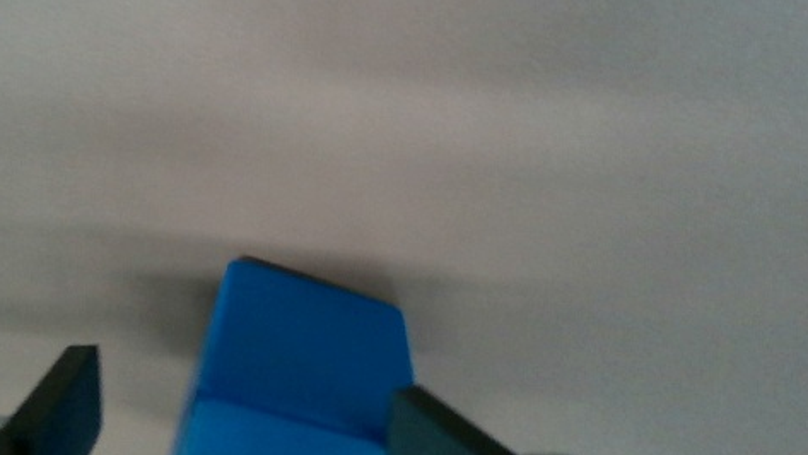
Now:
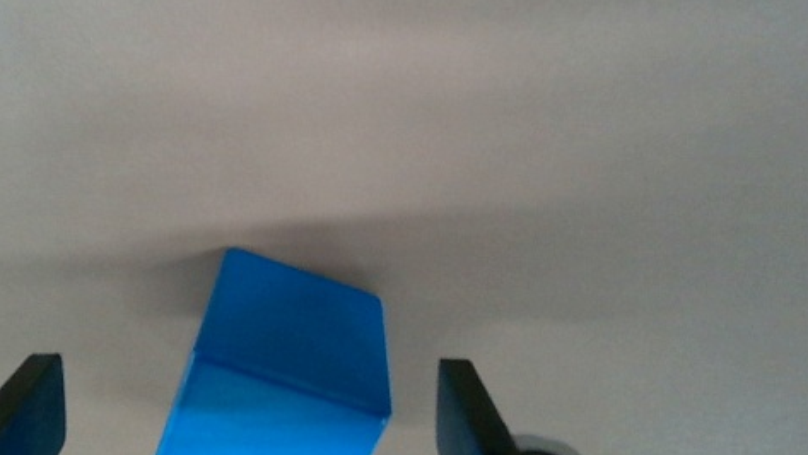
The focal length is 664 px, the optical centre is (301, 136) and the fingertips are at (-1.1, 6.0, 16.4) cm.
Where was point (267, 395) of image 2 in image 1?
[282, 432]
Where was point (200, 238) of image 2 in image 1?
[206, 250]
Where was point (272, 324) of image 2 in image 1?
[279, 349]
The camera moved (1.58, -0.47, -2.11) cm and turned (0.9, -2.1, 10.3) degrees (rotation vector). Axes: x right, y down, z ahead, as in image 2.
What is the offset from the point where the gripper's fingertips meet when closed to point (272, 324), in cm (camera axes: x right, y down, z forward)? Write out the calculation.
In image 1: (279, 349)
Lens distortion: small
Corrected for the turn = (279, 349) rotated by (-0.9, 2.1, -10.3) degrees = (343, 359)
Disparity in x = 343 - 272 = 71 px
Pixels from centre = 343 - 301 = 42 px
Depth = (focal length · move right - pixels from centre · move ahead) / disparity = (664 · 1.58 - 42 · (-2.11)) / 71 = (1049.12 - (-88.62)) / 71 = 1137.74 / 71 = 16.0 cm
Right of the camera = (x - centre x) · depth / focal length = (272 - 301) · 16.0 / 664 = -0.7 cm
Down from the camera = (y - centre y) · depth / focal length = (324 - 136) · 16.0 / 664 = 4.5 cm
From the fingertips = (right, down, depth) - fingertips = (-0.7, 4.5, 16.0) - (-1.1, 6.0, 16.4) = (0.4, -1.5, -0.4) cm
Would the fingertips close on that exact spot? maybe
